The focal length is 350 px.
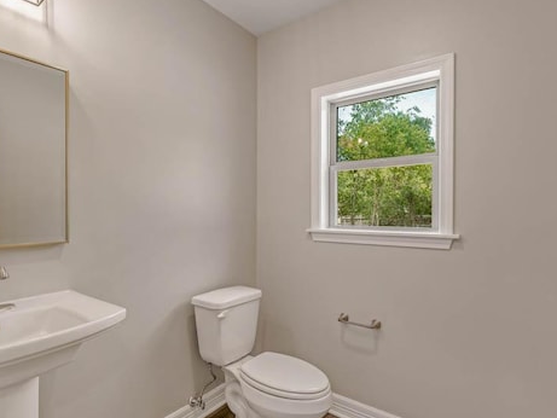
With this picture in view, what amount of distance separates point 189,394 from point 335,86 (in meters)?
2.07

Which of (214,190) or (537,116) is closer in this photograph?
(537,116)

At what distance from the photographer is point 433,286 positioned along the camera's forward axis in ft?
6.46

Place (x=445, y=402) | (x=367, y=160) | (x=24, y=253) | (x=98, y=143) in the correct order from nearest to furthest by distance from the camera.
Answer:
1. (x=24, y=253)
2. (x=98, y=143)
3. (x=445, y=402)
4. (x=367, y=160)

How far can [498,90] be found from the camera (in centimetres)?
181

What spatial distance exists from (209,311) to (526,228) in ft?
5.29

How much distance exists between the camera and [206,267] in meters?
2.17

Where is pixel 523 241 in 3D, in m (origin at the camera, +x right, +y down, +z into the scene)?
(1.12, 0.15, 1.76)

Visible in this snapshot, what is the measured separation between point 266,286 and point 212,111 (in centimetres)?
128

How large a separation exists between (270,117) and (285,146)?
261 millimetres

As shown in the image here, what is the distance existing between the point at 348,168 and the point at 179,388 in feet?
5.56

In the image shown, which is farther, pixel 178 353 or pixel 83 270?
pixel 178 353

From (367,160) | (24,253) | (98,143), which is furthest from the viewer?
(367,160)

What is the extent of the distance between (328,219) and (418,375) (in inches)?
40.4

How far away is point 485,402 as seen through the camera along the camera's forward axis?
6.02 feet

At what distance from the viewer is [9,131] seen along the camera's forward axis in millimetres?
1271

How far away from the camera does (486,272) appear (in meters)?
1.84

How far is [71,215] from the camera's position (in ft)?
4.81

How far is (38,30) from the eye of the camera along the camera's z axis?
1.36 metres

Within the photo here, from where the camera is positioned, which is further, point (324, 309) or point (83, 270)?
point (324, 309)

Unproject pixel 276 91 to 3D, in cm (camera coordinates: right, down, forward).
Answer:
(-3, -84, 253)

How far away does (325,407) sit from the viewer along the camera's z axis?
168 centimetres

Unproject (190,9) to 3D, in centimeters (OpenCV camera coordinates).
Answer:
(-53, -119, 207)
